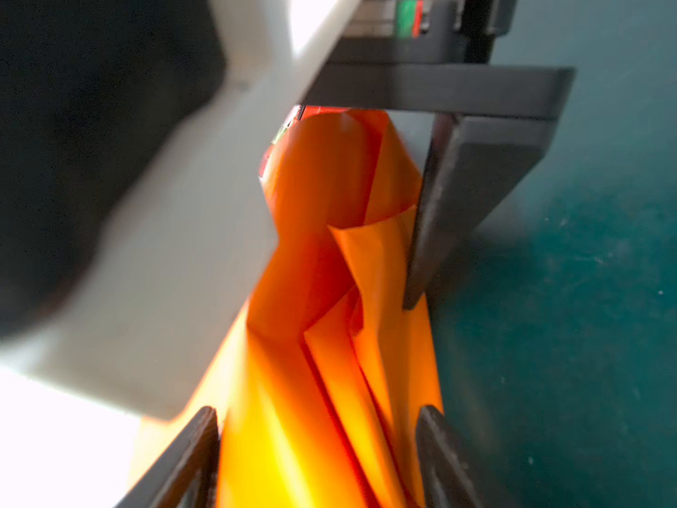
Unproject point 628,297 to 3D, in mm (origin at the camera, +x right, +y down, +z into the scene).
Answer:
(77, 11, 89)

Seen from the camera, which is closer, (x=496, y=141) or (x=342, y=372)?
(x=496, y=141)

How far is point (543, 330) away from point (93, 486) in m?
0.47

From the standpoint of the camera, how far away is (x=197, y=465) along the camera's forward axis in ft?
0.25

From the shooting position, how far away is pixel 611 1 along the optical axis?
0.13m

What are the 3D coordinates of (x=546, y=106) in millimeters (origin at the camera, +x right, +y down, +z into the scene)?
(46, -31, 73)

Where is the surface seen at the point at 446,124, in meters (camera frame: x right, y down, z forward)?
(0.029, -0.033, 0.087)

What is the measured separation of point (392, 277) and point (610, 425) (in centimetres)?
6.5

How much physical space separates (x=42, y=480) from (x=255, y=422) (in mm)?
417

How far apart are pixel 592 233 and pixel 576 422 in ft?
0.17

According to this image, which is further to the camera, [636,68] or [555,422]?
[636,68]

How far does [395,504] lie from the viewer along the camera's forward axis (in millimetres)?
86

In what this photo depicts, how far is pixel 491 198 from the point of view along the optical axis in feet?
0.31

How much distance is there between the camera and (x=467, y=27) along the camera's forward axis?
0.08 m

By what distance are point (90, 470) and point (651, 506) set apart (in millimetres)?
477

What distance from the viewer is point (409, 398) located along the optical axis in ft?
0.35

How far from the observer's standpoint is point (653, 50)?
110 millimetres

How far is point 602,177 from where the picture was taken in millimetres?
106

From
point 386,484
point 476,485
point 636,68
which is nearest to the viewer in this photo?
point 476,485

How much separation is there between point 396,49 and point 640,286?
3.40 inches

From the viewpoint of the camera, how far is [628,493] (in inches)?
2.97

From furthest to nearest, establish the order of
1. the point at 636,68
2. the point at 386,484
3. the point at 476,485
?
the point at 636,68 → the point at 386,484 → the point at 476,485

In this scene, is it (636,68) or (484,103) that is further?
(636,68)
